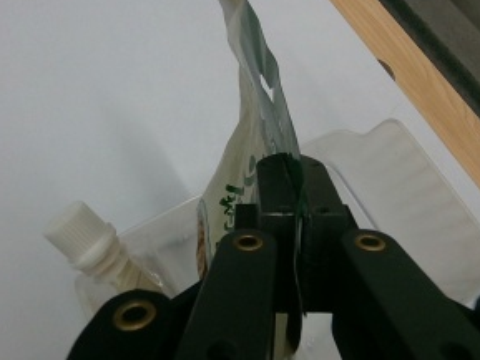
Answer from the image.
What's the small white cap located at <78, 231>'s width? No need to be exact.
20mm
